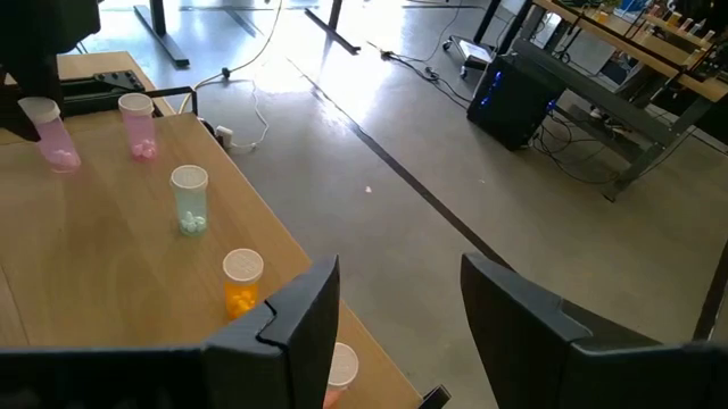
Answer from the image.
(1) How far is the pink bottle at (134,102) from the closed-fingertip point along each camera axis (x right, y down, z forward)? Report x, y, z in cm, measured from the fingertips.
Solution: (-22.4, -11.0, 22.0)
